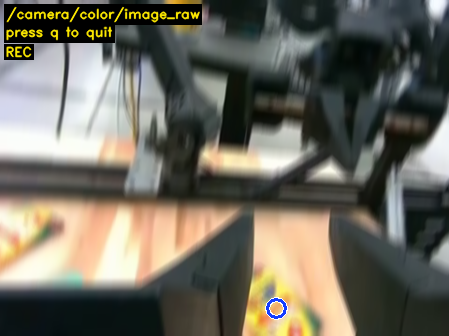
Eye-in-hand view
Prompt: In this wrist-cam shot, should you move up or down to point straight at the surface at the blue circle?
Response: Down

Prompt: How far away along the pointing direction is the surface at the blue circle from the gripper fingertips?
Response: Around 203 millimetres

